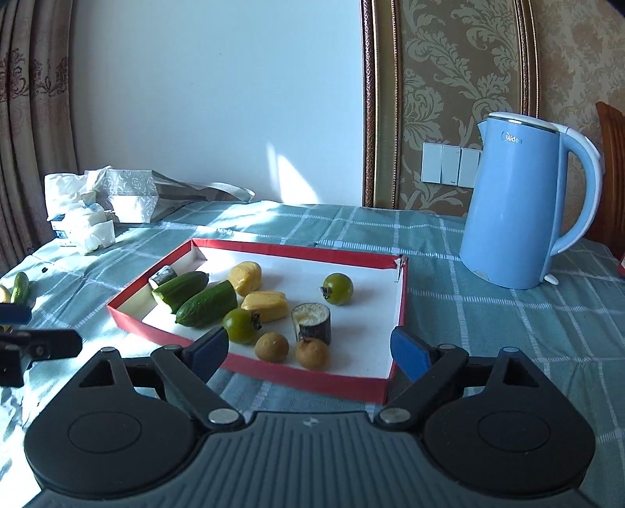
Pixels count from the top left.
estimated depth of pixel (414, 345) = 11 centimetres.
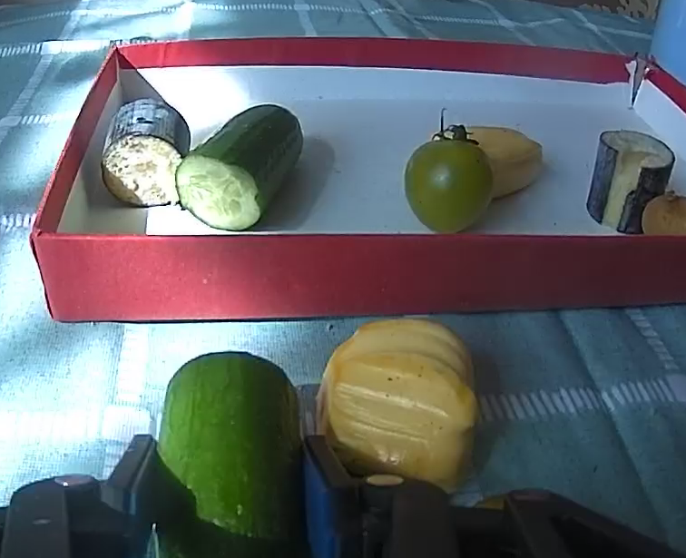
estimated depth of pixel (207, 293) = 20 centimetres.
